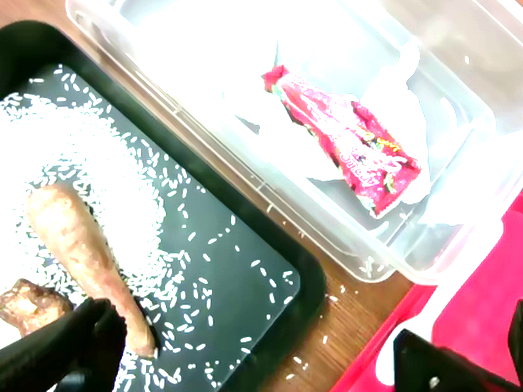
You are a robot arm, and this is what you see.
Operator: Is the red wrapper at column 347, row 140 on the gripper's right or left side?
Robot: right
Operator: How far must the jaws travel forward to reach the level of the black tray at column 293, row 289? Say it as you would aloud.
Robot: one hundred sixty millimetres
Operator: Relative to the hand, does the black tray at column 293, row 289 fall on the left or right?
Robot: left
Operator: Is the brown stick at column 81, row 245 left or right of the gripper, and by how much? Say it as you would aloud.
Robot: one hundred forty-six millimetres to the left
